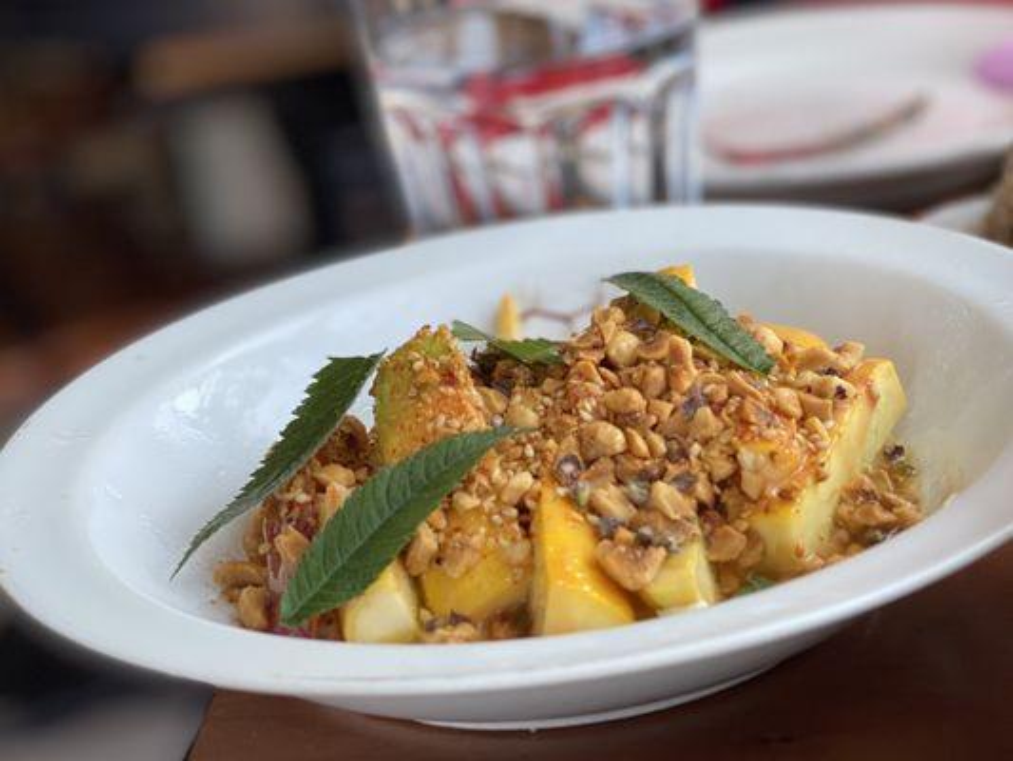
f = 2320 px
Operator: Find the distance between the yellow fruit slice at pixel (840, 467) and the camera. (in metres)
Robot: 0.530 m
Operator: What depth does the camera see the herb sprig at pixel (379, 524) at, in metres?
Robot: 0.497 m
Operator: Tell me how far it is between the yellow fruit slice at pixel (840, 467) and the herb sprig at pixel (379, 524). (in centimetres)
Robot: 10.9 cm
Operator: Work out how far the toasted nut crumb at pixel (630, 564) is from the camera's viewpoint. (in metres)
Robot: 0.490 m
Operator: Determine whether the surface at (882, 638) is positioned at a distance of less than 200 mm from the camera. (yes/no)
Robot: no
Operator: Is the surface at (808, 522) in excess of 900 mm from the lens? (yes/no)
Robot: no
